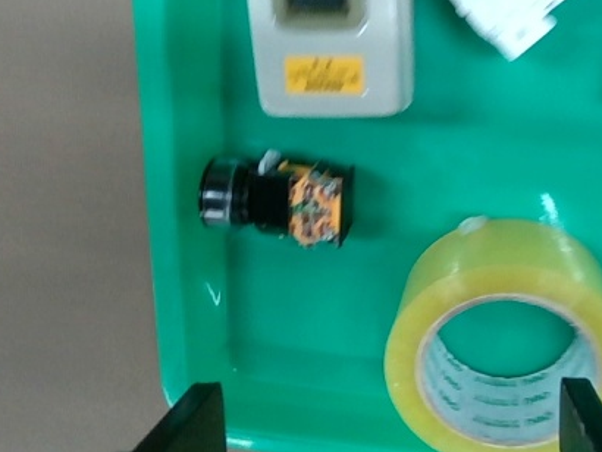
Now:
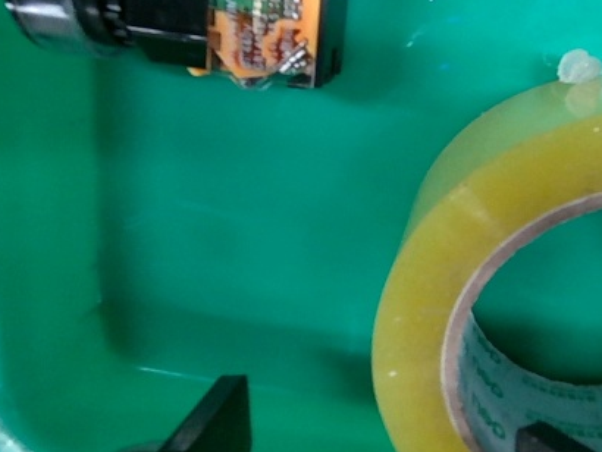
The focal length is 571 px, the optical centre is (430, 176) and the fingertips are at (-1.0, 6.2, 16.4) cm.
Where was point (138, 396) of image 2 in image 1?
[248, 394]
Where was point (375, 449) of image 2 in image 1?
[387, 420]
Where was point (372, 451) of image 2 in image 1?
[385, 420]
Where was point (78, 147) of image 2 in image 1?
[218, 267]
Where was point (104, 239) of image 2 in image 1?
[230, 309]
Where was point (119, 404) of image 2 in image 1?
[240, 396]
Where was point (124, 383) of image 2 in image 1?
[240, 385]
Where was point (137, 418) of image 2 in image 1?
[250, 407]
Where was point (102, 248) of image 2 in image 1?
[228, 313]
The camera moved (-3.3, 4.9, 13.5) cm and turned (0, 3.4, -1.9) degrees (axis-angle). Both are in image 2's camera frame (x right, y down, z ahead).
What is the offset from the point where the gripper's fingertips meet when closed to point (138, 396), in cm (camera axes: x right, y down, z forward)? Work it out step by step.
Same point in image 1: (248, 394)
Lens distortion: small
Corrected for the turn = (248, 394) rotated by (0, -3.4, 1.9) degrees = (203, 392)
Disparity in x = 203 - 138 = 65 px
Pixels from centre = 203 - 430 = -227 px
Depth = (focal length * move right - pixels from centre * move ahead) / disparity = (571 * (-3.3) - (-227) * 13.5) / 65 = (-1884.3 - (-3064.5)) / 65 = 1180.2 / 65 = 18.2 cm
Right of the camera = (x - centre x) * depth / focal length = (138 - 430) * 18.2 / 571 = -9.3 cm
Down from the camera = (y - centre y) * depth / focal length = (396 - 176) * 18.2 / 571 = 7.0 cm
From the fingertips = (right, down, depth) - fingertips = (-9.3, 7.0, 18.2) - (-1.0, 6.2, 16.4) = (-8.3, 0.8, 1.8) cm
Would the fingertips close on that exact spot? no
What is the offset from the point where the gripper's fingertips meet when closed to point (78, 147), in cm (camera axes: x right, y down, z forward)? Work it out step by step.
Same point in image 1: (218, 267)
Lens distortion: small
Corrected for the turn = (218, 267) rotated by (0, -3.4, 1.9) degrees = (176, 261)
Disparity in y = 261 - 147 = 114 px
Pixels from centre = 261 - 176 = 85 px
Depth = (focal length * move down - pixels from centre * move ahead) / disparity = (571 * 4.9 - 85 * 13.5) / 114 = (2797.9 - 1147.5) / 114 = 1650.4 / 114 = 14.5 cm
Right of the camera = (x - centre x) * depth / focal length = (78 - 430) * 14.5 / 571 = -8.9 cm
Down from the camera = (y - centre y) * depth / focal length = (147 - 176) * 14.5 / 571 = -0.7 cm
From the fingertips = (right, down, depth) - fingertips = (-8.9, -0.7, 14.5) - (-1.0, 6.2, 16.4) = (-7.9, -6.9, -1.9) cm
Would the fingertips close on that exact spot? no
